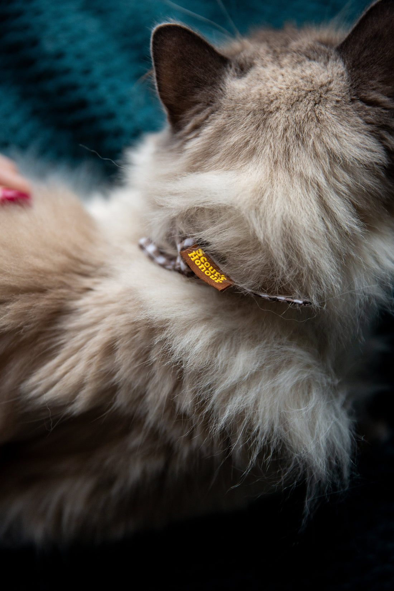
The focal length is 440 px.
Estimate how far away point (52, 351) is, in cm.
25.0
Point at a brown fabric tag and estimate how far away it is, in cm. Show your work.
Pixel: (205, 268)
Opposite edges: (185, 248), (227, 288)
Size in pixels = sqrt((227 - 185)**2 + (288 - 248)**2) = 58 px
Actual size ~ 3.0 cm
Depth = focal length * actual size / size in pixels = 440 * 3.0 / 58 = 22.8 cm
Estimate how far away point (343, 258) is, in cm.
23.9
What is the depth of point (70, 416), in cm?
24.6
